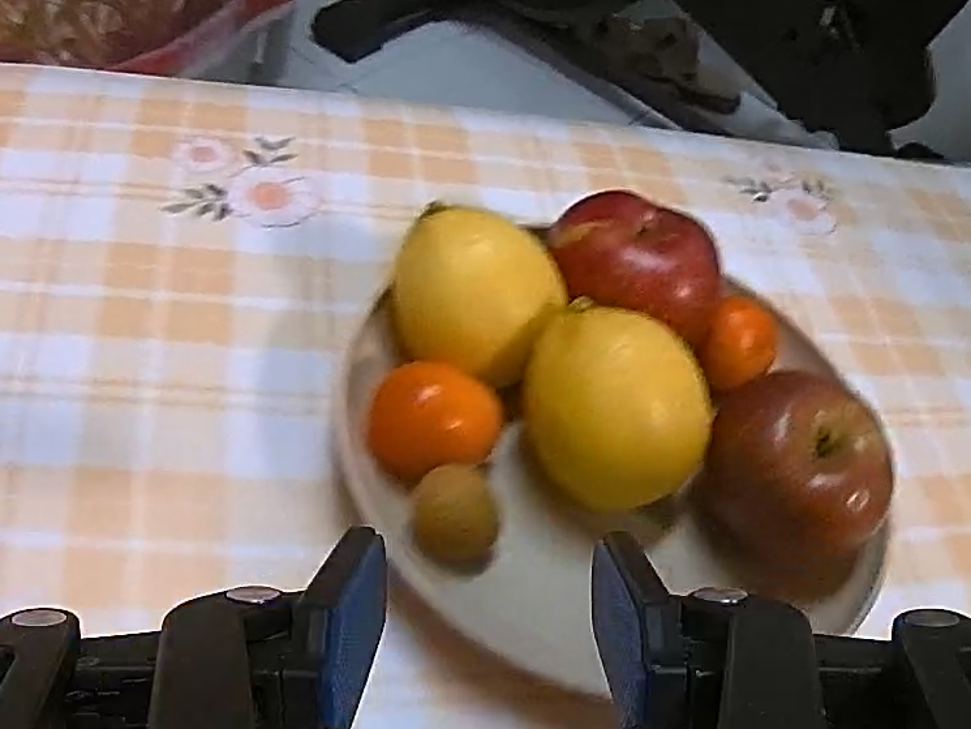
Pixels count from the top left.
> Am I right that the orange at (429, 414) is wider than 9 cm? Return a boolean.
False
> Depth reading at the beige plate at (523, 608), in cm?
28.6
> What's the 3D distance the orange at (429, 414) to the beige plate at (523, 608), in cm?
6.6
